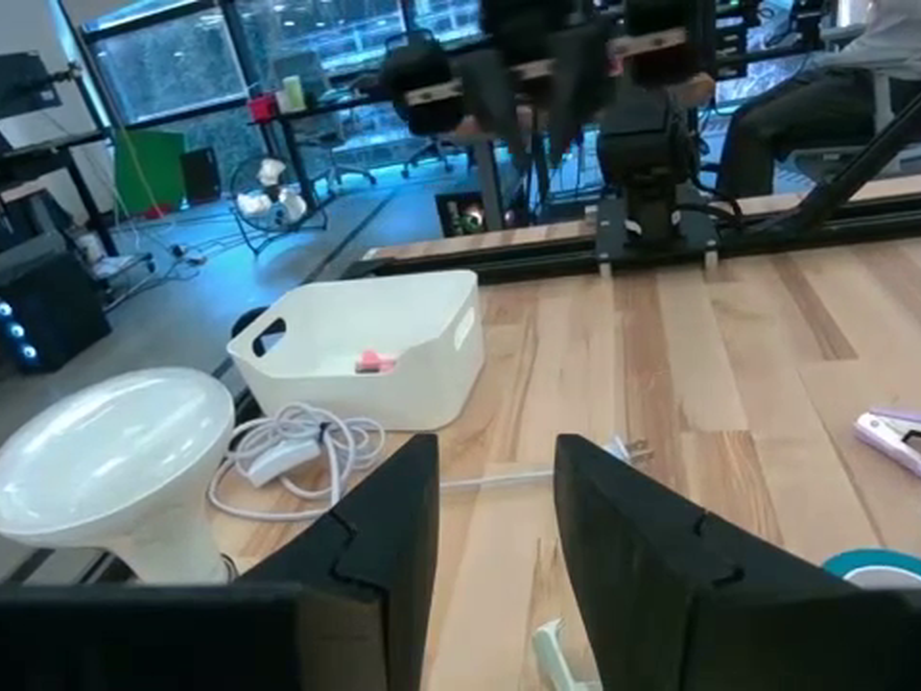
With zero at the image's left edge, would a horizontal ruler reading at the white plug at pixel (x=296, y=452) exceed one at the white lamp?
yes
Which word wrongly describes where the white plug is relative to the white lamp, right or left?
left
